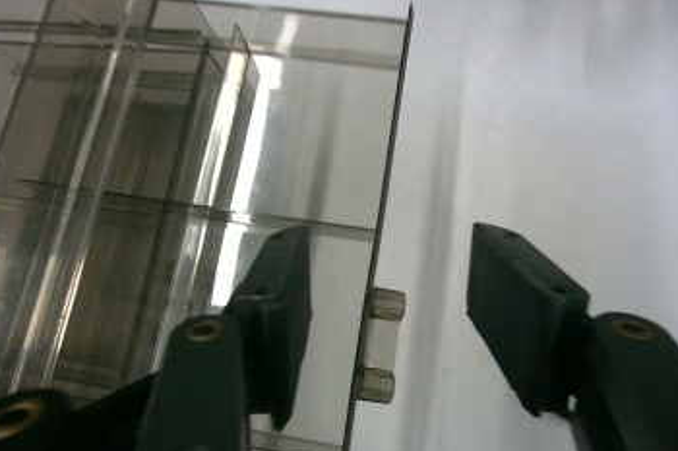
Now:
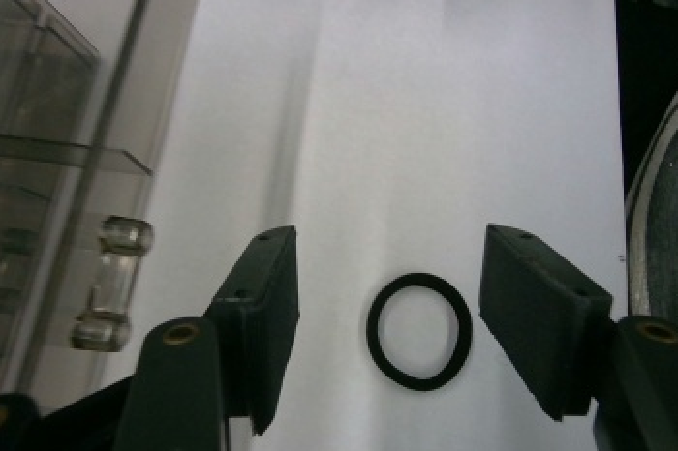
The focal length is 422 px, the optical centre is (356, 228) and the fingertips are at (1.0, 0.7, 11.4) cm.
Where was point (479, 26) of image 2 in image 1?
[620, 76]
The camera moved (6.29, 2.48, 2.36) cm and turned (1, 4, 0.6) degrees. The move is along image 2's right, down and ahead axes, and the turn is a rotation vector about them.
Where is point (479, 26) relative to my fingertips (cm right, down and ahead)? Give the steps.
In image 1: (620, 76)
Lens distortion: small
Without the rotation = (620, 76) rotated by (-1, -4, -0.6) degrees = (578, 88)
Parallax in x = 578 - 479 = 99 px
Pixels from centre = 578 - 356 = 222 px
Depth = (focal length · move right - pixels from centre · move ahead) / parallax = (422 · 6.29 - 222 · 2.36) / 99 = (2654.38 - 523.92) / 99 = 2130.46 / 99 = 21.5 cm
Right of the camera = (x - centre x) · depth / focal length = (479 - 356) · 21.5 / 422 = 6.3 cm
Down from the camera = (y - centre y) · depth / focal length = (26 - 228) · 21.5 / 422 = -10.3 cm
From the fingertips = (right, down, depth) - fingertips = (6.3, -10.3, 21.5) - (1.0, 0.7, 11.4) = (5.3, -11.0, 10.1) cm
If I closed now, would that point be between the fingertips? no
